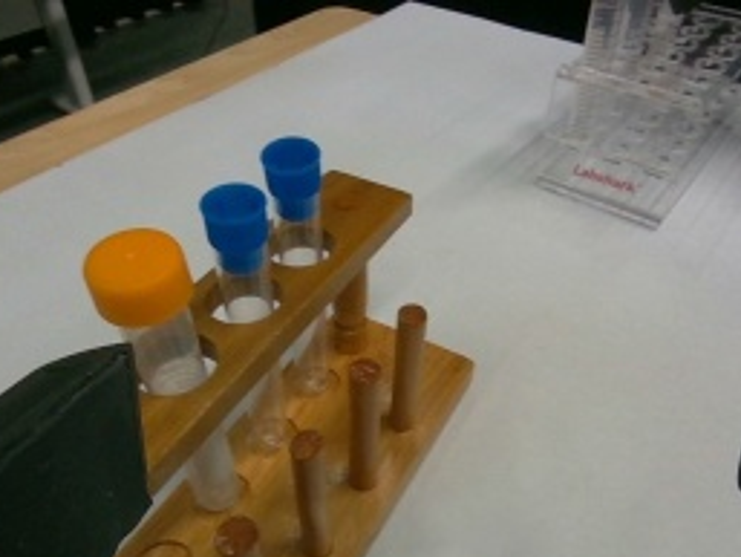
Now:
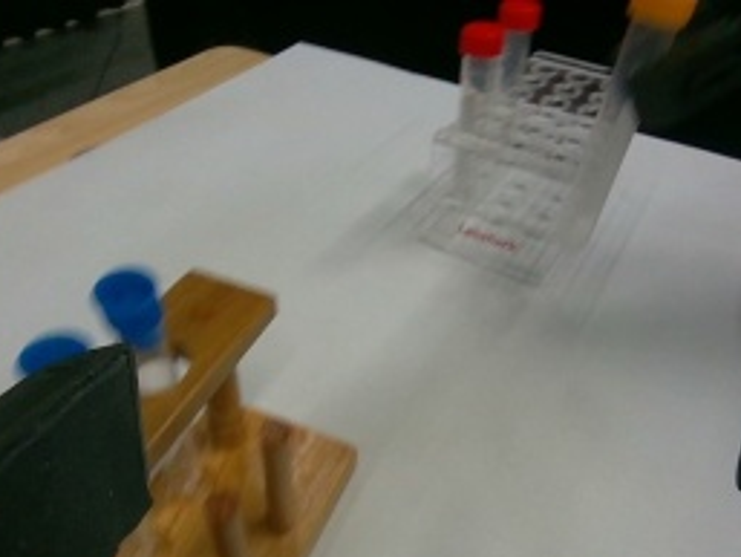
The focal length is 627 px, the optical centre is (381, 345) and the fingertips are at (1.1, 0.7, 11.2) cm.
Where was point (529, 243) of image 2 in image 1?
[648, 184]
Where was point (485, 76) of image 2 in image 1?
[613, 18]
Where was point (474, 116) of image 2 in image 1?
[600, 54]
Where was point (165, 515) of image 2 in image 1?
[290, 408]
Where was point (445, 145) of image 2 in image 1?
[569, 81]
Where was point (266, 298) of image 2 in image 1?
[404, 195]
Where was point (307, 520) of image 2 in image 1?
[425, 422]
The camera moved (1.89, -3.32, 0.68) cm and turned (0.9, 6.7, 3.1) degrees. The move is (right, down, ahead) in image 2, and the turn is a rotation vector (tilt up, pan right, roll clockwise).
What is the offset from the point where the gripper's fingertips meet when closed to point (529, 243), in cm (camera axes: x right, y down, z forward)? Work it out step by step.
Same point in image 1: (648, 184)
Lens distortion: small
With the camera's turn undone = (648, 184) rotated by (-0.9, -6.7, -3.1) degrees = (556, 189)
Parallax in y = 189 − 243 = -54 px
Pixels from centre = 189 − 345 = -156 px
Depth = (focal length × move down − pixels from centre × move ahead) / parallax = (627 × (-3.32) − (-156) × 0.68) / (-54) = (-2081.64 − (-106.08)) / (-54) = -1975.56 / (-54) = 36.6 cm
Right of the camera = (x − centre x) × depth / focal length = (529 − 381) × 36.6 / 627 = 8.6 cm
Down from the camera = (y − centre y) × depth / focal length = (243 − 345) × 36.6 / 627 = -6.0 cm
Offset = (right, down, depth) − fingertips = (8.6, -6.0, 36.6) − (1.1, 0.7, 11.2) = (7.5, -6.7, 25.4) cm
Would closing now pinch that exact spot? no
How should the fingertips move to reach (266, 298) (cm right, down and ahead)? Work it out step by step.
Same point in image 1: (404, 195)
Lens distortion: small
With the camera's turn undone = (404, 195) rotated by (-0.9, -6.7, -3.1) degrees = (323, 206)
Parallax in y = 206 − 298 = -92 px
Pixels from centre = 206 − 345 = -139 px
Depth = (focal length × move down − pixels from centre × move ahead) / parallax = (627 × (-3.32) − (-139) × 0.68) / (-92) = (-2081.64 − (-94.52)) / (-92) = -1987.12 / (-92) = 21.6 cm
Right of the camera = (x − centre x) × depth / focal length = (266 − 381) × 21.6 / 627 = -4.0 cm
Down from the camera = (y − centre y) × depth / focal length = (298 − 345) × 21.6 / 627 = -1.6 cm
Offset = (right, down, depth) − fingertips = (-4.0, -1.6, 21.6) − (1.1, 0.7, 11.2) = (-5.1, -2.3, 10.4) cm
Would closing now pinch that exact spot? no
